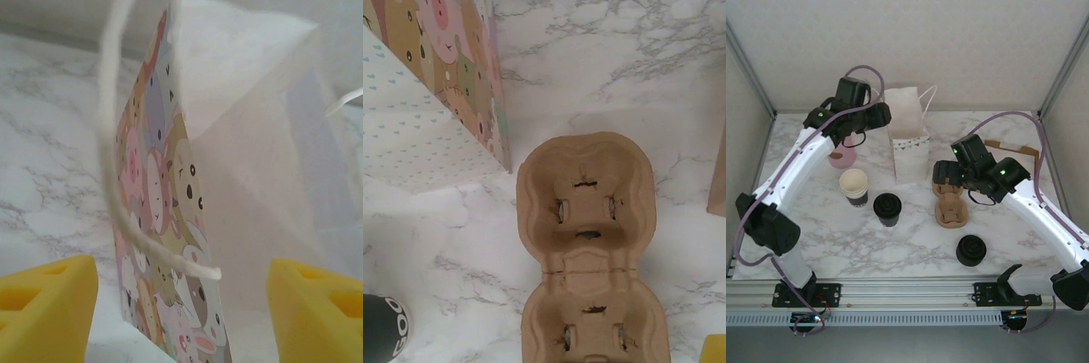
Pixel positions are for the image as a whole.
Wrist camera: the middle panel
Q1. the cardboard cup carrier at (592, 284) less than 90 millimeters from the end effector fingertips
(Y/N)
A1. N.

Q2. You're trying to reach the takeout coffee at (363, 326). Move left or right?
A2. Left.

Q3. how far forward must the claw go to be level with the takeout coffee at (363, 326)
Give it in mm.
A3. Approximately 134 millimeters.

